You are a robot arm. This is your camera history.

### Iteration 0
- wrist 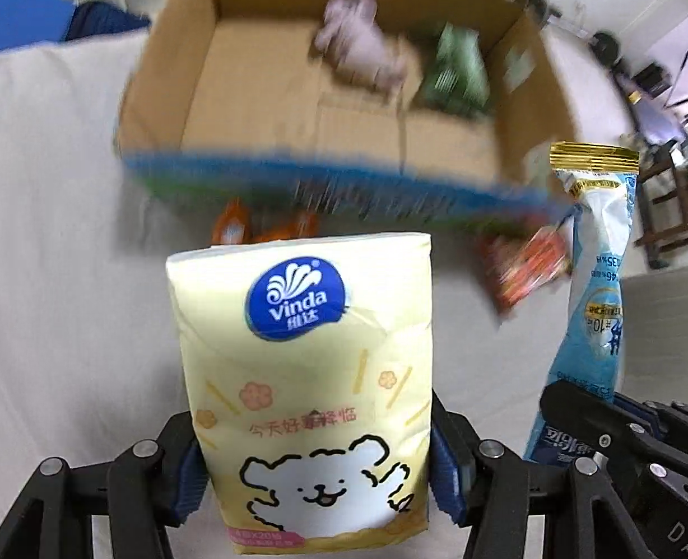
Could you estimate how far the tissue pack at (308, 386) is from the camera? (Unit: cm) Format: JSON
{"answer_cm": 7.4}

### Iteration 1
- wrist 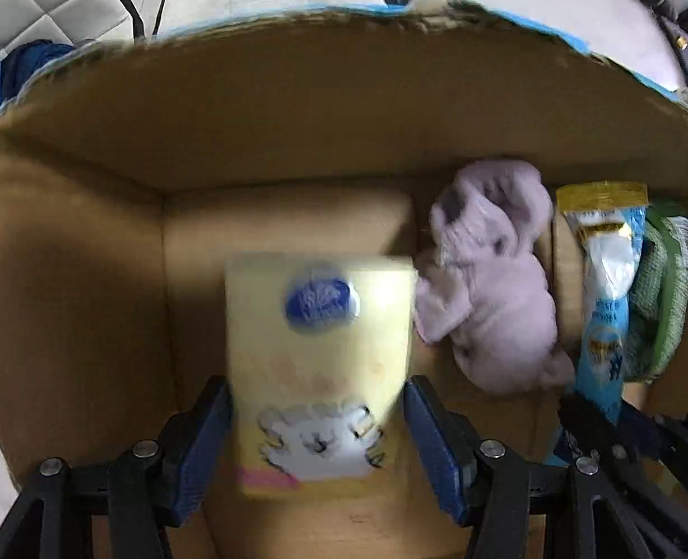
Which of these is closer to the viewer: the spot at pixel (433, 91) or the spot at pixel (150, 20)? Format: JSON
{"answer": "spot at pixel (433, 91)"}
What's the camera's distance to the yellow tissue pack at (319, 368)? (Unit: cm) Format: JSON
{"answer_cm": 10.0}
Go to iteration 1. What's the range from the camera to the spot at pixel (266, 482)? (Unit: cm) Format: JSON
{"answer_cm": 10.4}
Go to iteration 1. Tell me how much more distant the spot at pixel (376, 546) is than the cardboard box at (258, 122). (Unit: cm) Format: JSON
{"answer_cm": 8.2}
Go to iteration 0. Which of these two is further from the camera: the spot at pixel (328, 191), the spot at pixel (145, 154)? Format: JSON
{"answer": "spot at pixel (328, 191)"}
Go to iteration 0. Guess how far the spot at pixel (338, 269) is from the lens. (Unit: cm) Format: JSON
{"answer_cm": 7.4}
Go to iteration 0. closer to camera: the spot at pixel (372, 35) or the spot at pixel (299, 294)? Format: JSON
{"answer": "spot at pixel (299, 294)"}
